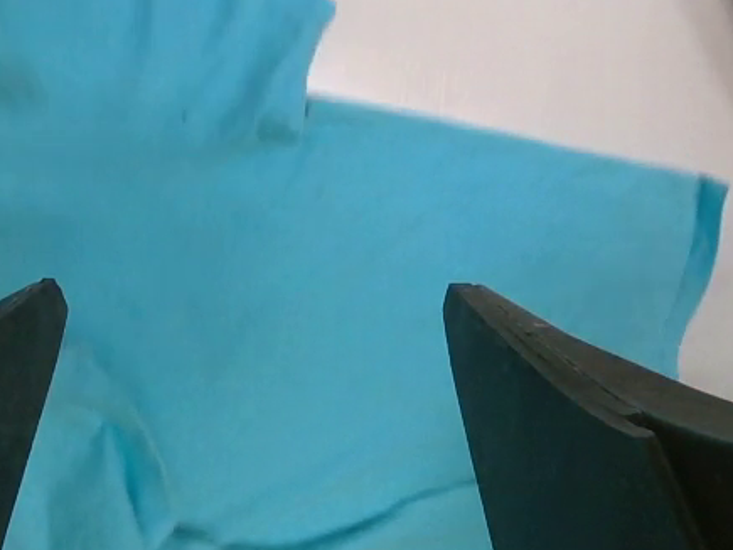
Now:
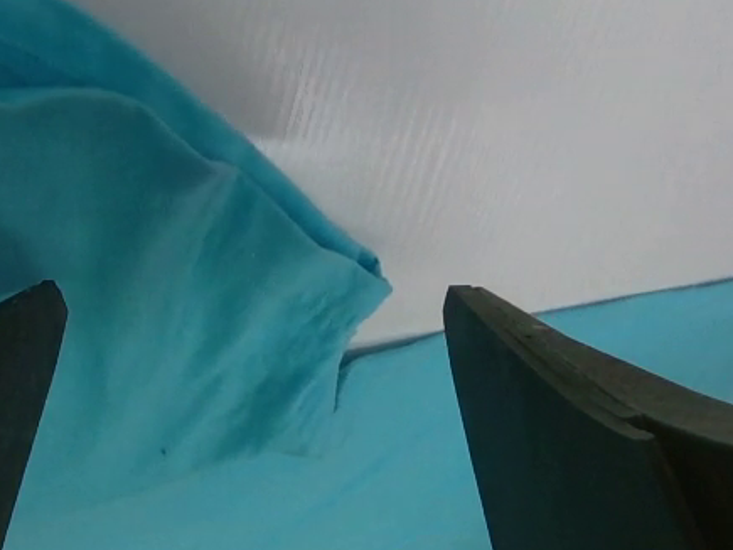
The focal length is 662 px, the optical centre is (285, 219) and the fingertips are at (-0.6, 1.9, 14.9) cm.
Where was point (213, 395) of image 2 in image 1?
[220, 70]
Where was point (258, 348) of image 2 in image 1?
[251, 32]
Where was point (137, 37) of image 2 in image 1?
out of view
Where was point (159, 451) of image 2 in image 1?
[180, 115]
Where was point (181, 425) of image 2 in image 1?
[197, 95]
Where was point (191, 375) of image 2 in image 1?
[204, 49]
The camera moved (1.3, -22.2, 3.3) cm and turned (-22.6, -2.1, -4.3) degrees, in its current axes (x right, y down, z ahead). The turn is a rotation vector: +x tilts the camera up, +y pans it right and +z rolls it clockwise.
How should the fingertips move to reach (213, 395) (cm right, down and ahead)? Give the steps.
Match in image 1: (220, 70)
Lens distortion: small
With the camera's turn undone = (220, 70) rotated by (22.6, 2.1, 4.3) degrees = (259, -253)
Parallax in y = -253 - 395 = -648 px
Pixels from centre = -253 - 219 = -472 px
Depth = (focal length · move down - pixels from centre · move ahead) / parallax = (662 · (-22.2) - (-472) · 3.3) / (-648) = (-14696.4 - (-1557.6)) / (-648) = -13138.8 / (-648) = 20.3 cm
Right of the camera = (x - centre x) · depth / focal length = (213 - 285) · 20.3 / 662 = -2.2 cm
Down from the camera = (y - centre y) · depth / focal length = (395 - 219) · 20.3 / 662 = 5.4 cm
From the fingertips = (right, down, depth) - fingertips = (-2.2, 5.4, 20.3) - (-0.6, 1.9, 14.9) = (-1.6, 3.5, 5.4) cm
Between the fingers? no
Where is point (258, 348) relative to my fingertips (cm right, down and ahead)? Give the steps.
Match in image 1: (251, 32)
Lens distortion: small
With the camera's turn undone = (251, 32) rotated by (22.6, 2.1, 4.3) degrees = (299, -306)
Parallax in y = -306 - 348 = -654 px
Pixels from centre = -306 - 219 = -525 px
Depth = (focal length · move down - pixels from centre · move ahead) / parallax = (662 · (-22.2) - (-525) · 3.3) / (-654) = (-14696.4 - (-1732.5)) / (-654) = -12963.9 / (-654) = 19.8 cm
Right of the camera = (x - centre x) · depth / focal length = (258 - 285) · 19.8 / 662 = -0.8 cm
Down from the camera = (y - centre y) · depth / focal length = (348 - 219) · 19.8 / 662 = 3.9 cm
From the fingertips = (right, down, depth) - fingertips = (-0.8, 3.9, 19.8) - (-0.6, 1.9, 14.9) = (-0.2, 2.0, 4.9) cm
Between the fingers? no
